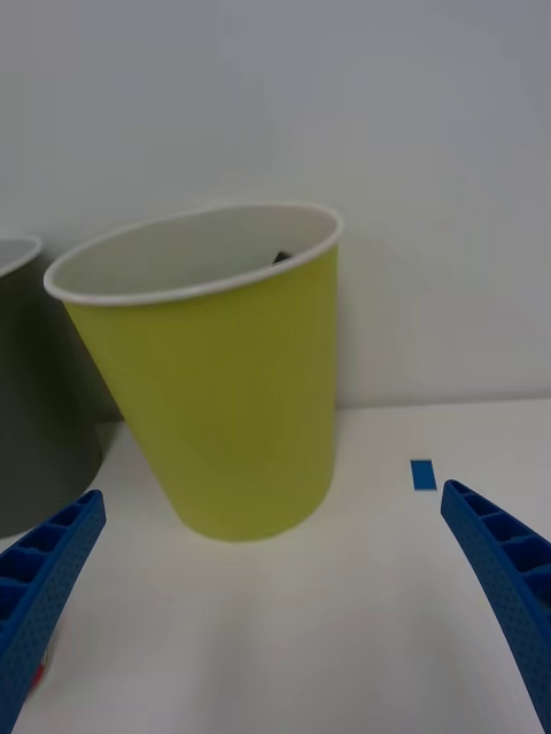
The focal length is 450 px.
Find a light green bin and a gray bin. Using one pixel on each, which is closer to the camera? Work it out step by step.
Light green bin: at (224, 379), depth ≈ 26.9 cm
Gray bin: at (30, 403), depth ≈ 37.4 cm
Compare the depths: 26.9 < 37.4
Closer: light green bin
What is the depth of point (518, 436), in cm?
42.9
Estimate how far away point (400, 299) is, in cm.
43.1
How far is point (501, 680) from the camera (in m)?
0.26
